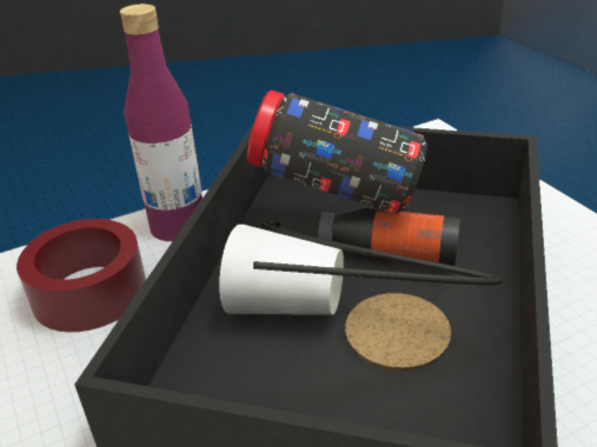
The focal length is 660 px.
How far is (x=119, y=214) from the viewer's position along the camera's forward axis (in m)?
2.053

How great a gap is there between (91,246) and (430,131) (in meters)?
0.365

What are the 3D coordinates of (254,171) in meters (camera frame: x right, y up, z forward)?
(-0.048, 0.058, 0.726)

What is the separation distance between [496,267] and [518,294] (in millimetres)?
40

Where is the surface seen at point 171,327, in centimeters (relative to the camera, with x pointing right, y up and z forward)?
(-10.6, -8.7, 55.3)

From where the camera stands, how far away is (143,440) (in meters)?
0.450

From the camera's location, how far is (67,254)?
0.635 m

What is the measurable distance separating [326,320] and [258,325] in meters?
0.059

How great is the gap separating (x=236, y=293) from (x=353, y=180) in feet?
0.472

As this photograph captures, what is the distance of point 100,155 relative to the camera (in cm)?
237.3

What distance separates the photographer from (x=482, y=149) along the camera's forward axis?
2.265 feet

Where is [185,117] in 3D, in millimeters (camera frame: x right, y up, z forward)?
(-107, 101, 624)

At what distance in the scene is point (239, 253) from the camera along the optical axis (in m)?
0.539

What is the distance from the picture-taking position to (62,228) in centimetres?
62.8

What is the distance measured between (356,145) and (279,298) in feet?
0.491

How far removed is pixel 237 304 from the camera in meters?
0.546

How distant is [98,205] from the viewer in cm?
210.4
